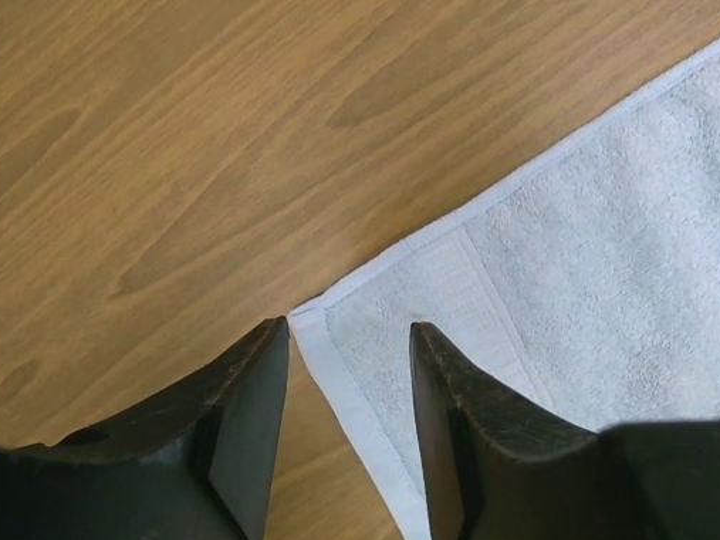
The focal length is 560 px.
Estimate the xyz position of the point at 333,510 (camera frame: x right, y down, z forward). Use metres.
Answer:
(-0.012, 0.108, 0.250)

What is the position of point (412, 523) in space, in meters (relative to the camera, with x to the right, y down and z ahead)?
(0.023, 0.113, 0.246)

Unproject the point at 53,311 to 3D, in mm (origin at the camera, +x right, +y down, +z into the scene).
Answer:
(-138, 19, 251)

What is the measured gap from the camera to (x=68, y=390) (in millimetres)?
256

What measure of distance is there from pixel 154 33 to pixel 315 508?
0.708ft

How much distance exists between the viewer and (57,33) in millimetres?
232

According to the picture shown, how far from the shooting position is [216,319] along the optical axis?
243mm

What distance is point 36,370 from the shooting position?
0.26 meters

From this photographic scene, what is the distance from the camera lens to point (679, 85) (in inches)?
8.17

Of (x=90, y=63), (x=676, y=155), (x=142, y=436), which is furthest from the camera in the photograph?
(x=90, y=63)

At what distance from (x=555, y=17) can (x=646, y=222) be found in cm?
8.7

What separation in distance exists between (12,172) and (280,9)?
137mm

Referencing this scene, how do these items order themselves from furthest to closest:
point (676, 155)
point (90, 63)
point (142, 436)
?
point (90, 63)
point (676, 155)
point (142, 436)

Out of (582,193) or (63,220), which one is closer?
(582,193)

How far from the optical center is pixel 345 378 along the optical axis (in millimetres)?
240

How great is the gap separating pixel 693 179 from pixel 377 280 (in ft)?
0.43

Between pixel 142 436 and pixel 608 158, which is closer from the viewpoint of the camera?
pixel 142 436

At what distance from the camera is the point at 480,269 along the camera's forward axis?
0.23 m

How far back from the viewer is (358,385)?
0.24 meters

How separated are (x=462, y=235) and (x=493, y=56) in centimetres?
7.1

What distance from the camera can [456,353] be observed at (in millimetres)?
115

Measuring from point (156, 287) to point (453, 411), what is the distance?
0.623 feet
